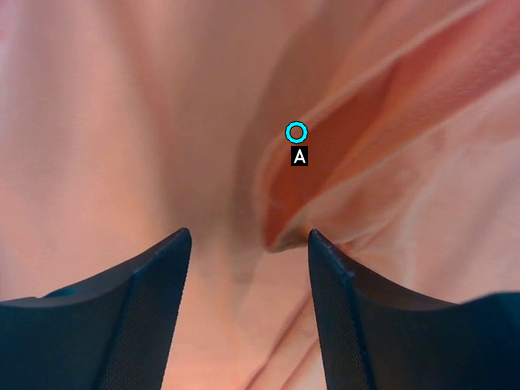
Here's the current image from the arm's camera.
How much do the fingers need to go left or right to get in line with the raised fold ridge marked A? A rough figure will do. Right 23 mm
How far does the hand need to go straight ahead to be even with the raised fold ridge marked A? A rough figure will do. 39 mm
